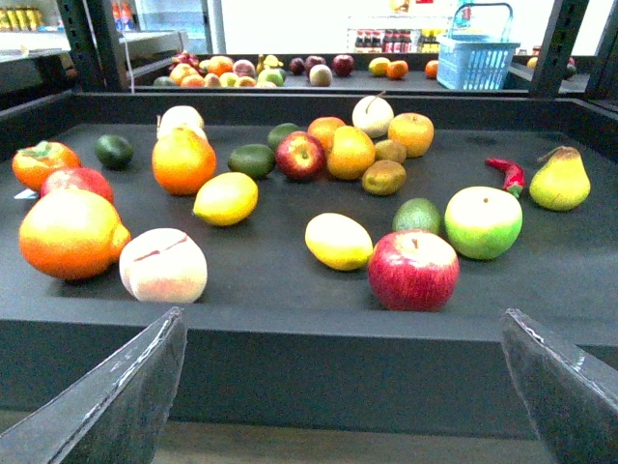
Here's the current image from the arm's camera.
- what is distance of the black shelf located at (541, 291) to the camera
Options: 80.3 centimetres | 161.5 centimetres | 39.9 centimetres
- 39.9 centimetres
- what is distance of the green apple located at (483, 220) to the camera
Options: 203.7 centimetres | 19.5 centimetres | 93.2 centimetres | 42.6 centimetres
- 42.6 centimetres
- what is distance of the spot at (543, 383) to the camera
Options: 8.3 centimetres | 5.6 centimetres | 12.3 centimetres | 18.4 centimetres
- 8.3 centimetres
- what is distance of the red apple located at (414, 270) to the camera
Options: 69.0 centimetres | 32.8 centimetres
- 32.8 centimetres
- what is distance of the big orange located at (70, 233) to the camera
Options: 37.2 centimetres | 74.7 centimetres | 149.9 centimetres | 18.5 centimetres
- 37.2 centimetres
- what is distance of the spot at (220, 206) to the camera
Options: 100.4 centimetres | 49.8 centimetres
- 49.8 centimetres
